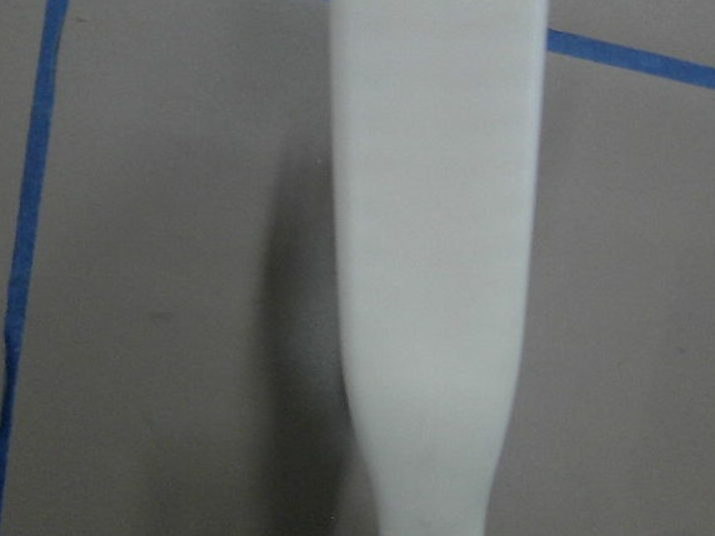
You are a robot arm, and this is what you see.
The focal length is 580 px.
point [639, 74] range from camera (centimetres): 28.4
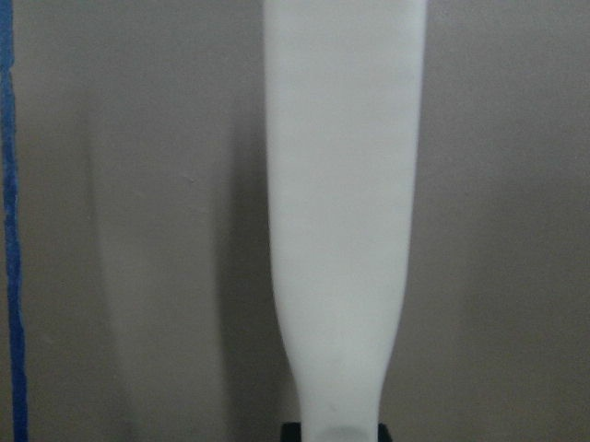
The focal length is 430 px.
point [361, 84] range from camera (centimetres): 10.4
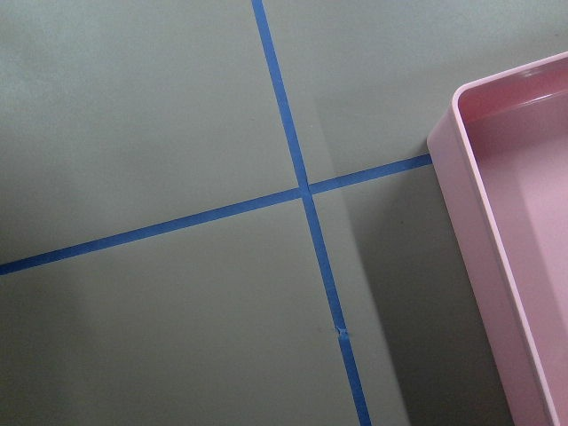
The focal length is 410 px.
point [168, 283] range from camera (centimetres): 39.1
